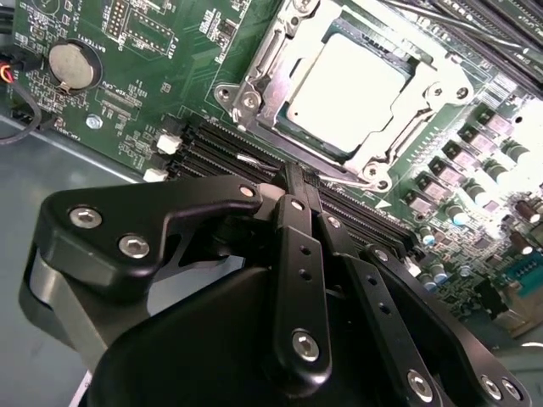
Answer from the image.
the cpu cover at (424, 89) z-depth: 145mm.
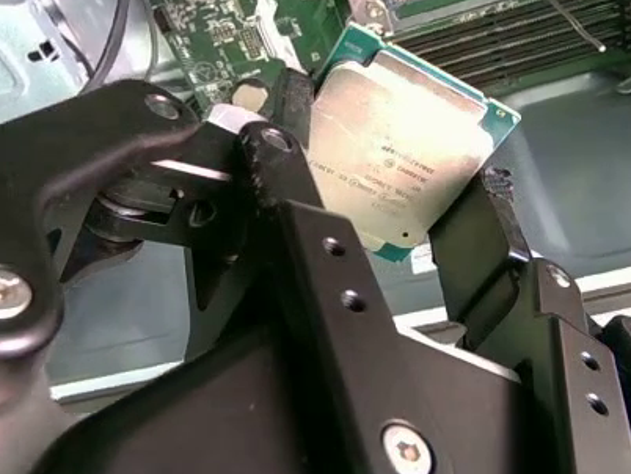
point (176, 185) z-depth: 105mm.
